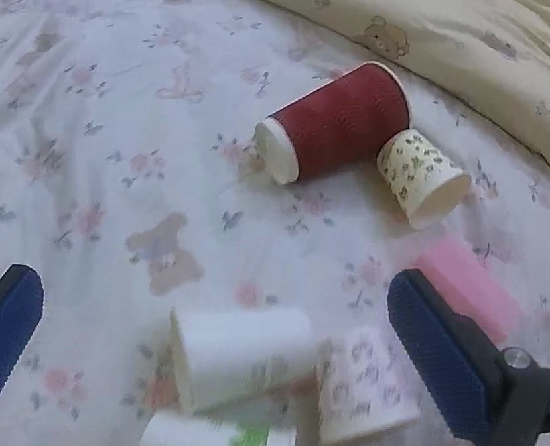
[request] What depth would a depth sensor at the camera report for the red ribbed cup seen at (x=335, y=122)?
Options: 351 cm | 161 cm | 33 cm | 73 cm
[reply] 33 cm
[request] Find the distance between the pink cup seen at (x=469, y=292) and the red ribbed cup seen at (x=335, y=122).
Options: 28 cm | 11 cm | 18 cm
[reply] 18 cm
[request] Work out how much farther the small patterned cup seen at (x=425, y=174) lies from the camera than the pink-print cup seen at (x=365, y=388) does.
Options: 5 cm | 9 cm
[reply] 9 cm
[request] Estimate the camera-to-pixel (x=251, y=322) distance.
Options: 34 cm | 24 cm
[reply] 24 cm
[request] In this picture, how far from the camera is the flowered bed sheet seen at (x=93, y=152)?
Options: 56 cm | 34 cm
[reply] 34 cm
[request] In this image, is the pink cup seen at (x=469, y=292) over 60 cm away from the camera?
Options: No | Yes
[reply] No
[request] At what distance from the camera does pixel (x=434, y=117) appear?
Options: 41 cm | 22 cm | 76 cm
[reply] 41 cm
